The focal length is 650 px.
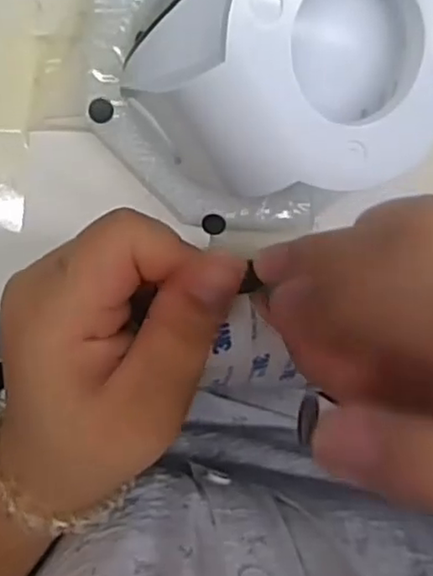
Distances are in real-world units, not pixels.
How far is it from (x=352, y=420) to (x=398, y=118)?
0.117 m

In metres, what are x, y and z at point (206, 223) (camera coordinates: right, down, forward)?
(-0.004, -0.027, 0.270)

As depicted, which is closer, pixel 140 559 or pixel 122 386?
pixel 122 386

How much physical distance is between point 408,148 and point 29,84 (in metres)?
0.181

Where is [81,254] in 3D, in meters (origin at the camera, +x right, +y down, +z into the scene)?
(-0.037, -0.009, 0.178)

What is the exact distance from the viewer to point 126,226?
7.05 inches

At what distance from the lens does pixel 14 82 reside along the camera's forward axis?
295 millimetres

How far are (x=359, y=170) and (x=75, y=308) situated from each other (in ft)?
0.317

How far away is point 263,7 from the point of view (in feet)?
0.567

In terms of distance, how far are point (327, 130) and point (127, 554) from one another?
19.3cm

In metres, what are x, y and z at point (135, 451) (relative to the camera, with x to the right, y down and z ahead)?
(-0.023, 0.046, 0.191)

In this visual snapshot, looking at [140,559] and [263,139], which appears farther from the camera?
[140,559]

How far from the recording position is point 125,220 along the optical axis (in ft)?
0.591

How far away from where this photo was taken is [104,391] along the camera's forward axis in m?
0.186

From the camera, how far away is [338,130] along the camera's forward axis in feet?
0.639

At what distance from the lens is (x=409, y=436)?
12.0 cm

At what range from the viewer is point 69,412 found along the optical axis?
18.9 cm

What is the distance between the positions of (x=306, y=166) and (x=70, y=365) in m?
0.090

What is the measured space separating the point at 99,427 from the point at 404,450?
0.317ft

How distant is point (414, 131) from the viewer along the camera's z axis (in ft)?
0.675
